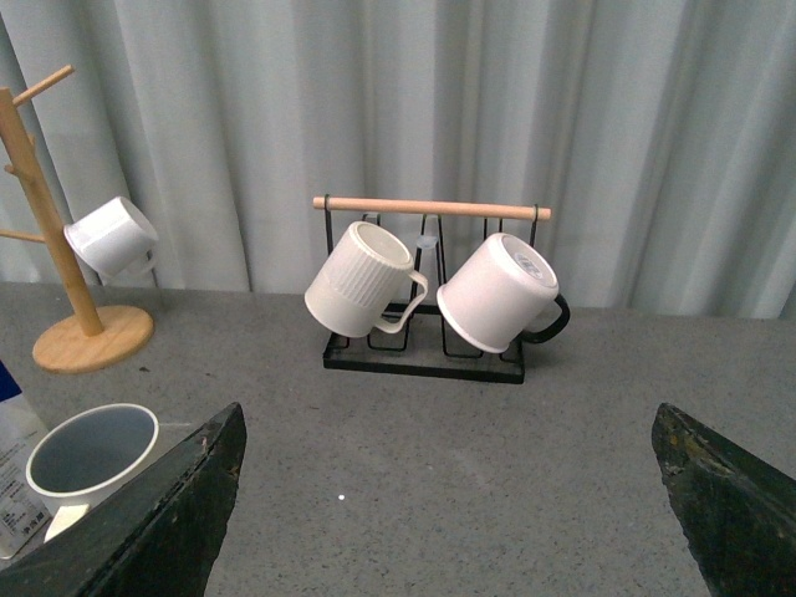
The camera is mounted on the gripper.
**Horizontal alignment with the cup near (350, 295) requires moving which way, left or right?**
left

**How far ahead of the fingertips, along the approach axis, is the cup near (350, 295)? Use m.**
0.351 m

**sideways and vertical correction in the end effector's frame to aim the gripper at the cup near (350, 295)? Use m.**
left: 0.057 m, down: 0.167 m

